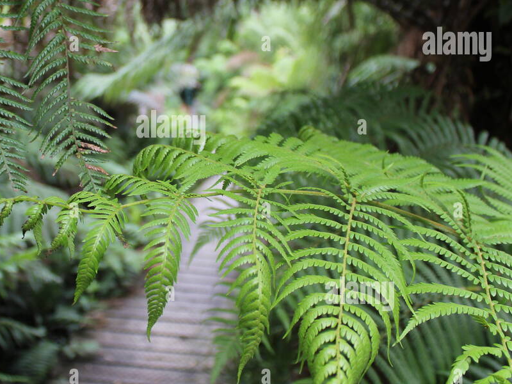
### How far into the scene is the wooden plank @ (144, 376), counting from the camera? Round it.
454 cm

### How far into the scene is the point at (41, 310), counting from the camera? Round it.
524 cm

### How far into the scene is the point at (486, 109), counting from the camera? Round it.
312 cm

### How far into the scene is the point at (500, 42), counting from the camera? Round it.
302 cm

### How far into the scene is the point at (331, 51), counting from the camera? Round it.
623 cm

